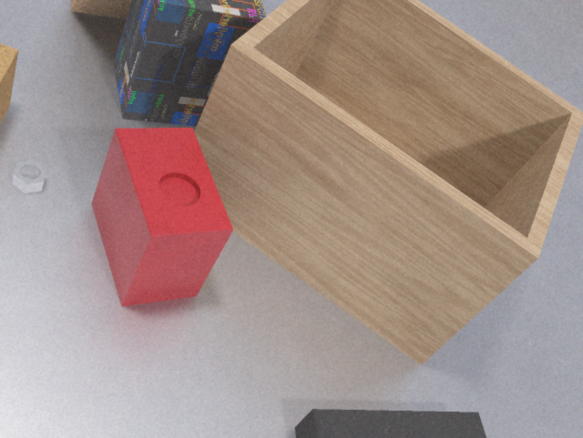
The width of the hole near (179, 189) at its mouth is 0.8 in.
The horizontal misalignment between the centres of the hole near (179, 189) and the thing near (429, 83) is 5.9 in.
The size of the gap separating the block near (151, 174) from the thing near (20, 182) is 1.1 in.
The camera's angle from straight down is 45°.
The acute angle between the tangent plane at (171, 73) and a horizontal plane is 90°.
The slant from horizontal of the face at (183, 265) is 90°.
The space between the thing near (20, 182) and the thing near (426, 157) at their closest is 2.9 in.
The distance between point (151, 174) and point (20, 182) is 3.4 in.
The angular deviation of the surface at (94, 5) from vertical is 28°.
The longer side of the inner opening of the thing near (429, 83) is 6.6 in.
